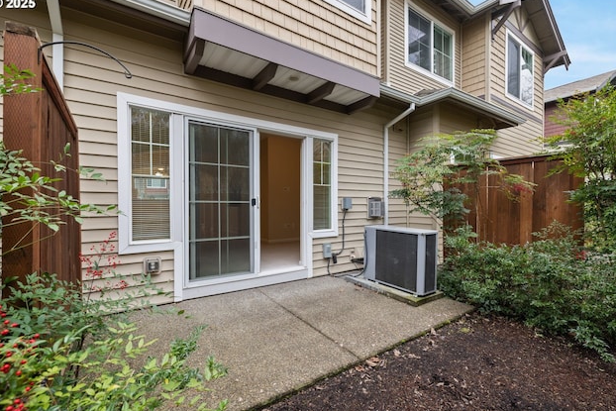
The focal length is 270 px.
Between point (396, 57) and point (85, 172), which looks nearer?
point (85, 172)

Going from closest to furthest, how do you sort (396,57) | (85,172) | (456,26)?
(85,172) → (396,57) → (456,26)

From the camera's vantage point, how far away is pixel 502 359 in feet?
6.93

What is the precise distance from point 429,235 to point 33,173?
10.7 ft

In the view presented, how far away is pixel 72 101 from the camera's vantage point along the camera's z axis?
2.54 meters

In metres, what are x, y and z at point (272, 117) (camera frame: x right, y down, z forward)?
(-0.47, -1.19, 3.70)

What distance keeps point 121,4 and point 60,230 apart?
2.20m

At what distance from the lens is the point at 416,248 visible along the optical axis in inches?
125

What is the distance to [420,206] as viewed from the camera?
13.2ft

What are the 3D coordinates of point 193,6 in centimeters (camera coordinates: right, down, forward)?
(-109, -189, 260)

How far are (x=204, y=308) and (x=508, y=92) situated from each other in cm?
802

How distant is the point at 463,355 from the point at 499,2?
7008 mm

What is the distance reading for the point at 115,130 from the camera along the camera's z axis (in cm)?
272

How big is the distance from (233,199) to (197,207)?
44cm

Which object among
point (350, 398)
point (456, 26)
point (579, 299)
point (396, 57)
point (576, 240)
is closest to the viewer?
point (350, 398)

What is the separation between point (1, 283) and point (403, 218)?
17.1 ft

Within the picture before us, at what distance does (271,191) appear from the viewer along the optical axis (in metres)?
7.20

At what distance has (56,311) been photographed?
3.41ft

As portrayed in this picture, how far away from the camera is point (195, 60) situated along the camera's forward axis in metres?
2.83

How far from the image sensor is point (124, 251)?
273cm

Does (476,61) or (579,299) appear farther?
(476,61)

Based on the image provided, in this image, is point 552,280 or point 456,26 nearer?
point 552,280

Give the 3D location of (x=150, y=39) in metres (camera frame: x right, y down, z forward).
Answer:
(-1.67, -1.76, 2.90)
